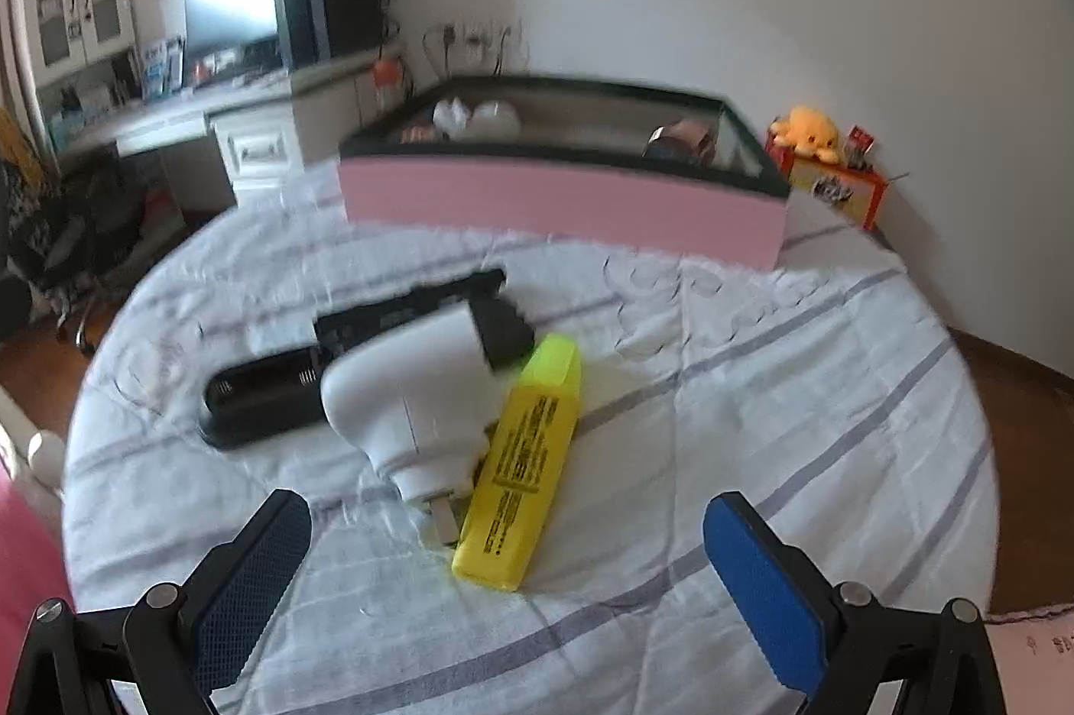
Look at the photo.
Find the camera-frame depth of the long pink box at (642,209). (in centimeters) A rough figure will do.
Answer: Estimated at 25 cm.
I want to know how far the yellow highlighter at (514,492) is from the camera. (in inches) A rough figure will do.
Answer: Roughly 6 in.
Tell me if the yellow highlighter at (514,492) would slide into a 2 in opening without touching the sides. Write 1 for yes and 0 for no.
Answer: 1
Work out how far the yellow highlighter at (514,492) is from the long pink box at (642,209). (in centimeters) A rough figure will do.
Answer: Straight line: 18 cm.
